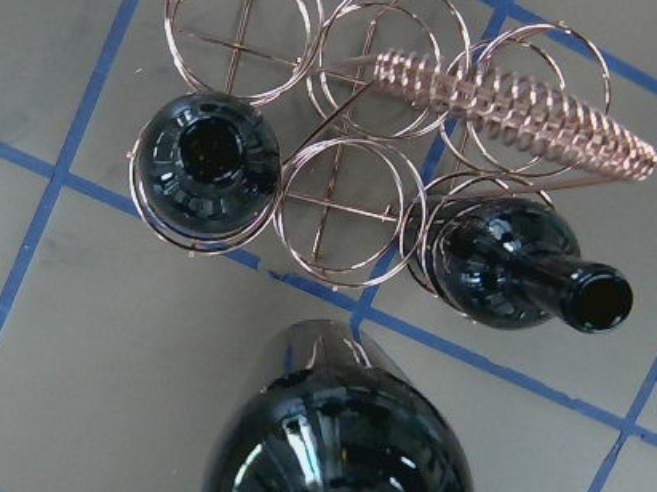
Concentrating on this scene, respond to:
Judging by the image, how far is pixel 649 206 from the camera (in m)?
0.57

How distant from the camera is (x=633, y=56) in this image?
55.6 cm

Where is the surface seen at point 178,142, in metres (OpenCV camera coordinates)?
(-0.056, -0.039, 0.277)

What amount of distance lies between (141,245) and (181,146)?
0.871ft

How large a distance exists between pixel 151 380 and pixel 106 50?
0.24 metres

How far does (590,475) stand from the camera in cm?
59.4

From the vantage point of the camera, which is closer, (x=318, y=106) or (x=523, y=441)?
(x=318, y=106)

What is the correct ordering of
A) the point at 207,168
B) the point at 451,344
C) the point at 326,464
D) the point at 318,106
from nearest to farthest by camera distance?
the point at 326,464 < the point at 207,168 < the point at 318,106 < the point at 451,344

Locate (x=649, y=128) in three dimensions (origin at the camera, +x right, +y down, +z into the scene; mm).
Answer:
(239, -87, 565)

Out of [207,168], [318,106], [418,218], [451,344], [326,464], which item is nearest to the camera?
[326,464]

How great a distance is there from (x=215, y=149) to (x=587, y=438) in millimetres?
442

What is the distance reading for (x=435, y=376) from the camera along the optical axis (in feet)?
1.86

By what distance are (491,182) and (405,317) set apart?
0.387 ft

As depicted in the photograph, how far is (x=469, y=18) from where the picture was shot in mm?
537

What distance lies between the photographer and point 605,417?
0.59m

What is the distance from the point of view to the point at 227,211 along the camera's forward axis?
1.190 feet

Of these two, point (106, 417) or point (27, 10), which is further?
point (106, 417)

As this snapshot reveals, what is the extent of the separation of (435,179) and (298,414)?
1.270 feet

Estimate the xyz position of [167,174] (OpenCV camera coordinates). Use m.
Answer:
(-0.077, -0.034, 0.353)

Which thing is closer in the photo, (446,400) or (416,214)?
(416,214)

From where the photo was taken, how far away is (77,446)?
0.54m

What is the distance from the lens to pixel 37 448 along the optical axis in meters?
0.53

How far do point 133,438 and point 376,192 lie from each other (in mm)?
257
